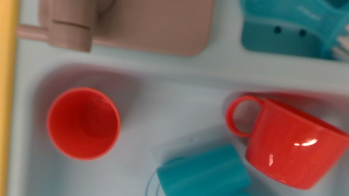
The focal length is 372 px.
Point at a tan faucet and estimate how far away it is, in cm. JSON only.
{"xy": [76, 21], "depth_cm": 14.6}
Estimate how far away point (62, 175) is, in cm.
26.1
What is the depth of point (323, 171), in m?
0.225
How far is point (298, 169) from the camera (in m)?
0.223
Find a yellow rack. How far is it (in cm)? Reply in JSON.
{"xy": [0, 123], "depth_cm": 19.6}
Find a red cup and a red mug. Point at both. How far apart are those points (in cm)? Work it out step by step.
Red cup: pixel (84, 123), depth ≈ 26.0 cm
Red mug: pixel (291, 144), depth ≈ 22.0 cm
Gap across the image ≈ 13.0 cm
Depth gap = 26.0 - 22.0 = 4.0 cm
Distance = √(gap across the image² + depth gap²) = √(13.0² + 4.0²) = 13.6 cm
